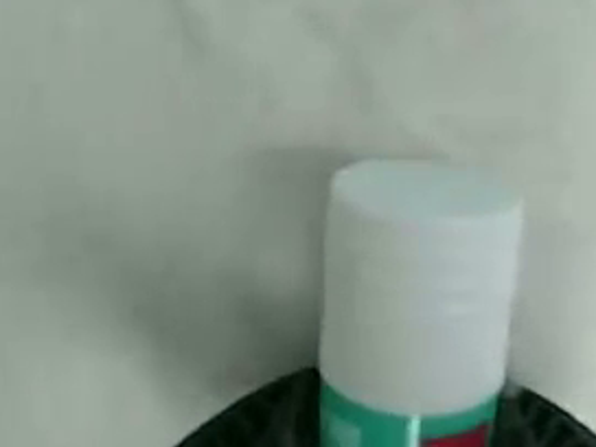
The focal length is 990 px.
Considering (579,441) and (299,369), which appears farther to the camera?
(299,369)

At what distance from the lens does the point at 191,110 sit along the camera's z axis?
12.6 centimetres

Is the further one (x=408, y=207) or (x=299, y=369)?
(x=299, y=369)

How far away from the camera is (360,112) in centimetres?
12.4

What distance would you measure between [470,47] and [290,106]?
0.023 m

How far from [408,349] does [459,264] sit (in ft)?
0.037

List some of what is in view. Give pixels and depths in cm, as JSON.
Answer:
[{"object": "glue stick", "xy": [419, 266], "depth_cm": 10.6}]

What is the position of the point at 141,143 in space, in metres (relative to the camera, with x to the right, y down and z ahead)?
(-0.019, -0.010, 0.128)

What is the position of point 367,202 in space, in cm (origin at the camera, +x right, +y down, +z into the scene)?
(0.8, -0.2, 10.8)

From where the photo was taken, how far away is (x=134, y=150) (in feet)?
0.420

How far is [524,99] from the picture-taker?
0.121 m

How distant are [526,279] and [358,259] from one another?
0.105 feet

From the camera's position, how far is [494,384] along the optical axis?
115 mm

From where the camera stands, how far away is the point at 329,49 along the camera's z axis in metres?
0.122

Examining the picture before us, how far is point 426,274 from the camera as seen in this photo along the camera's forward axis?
0.106 meters

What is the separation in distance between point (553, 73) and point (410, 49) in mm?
18

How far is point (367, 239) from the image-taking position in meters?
0.107
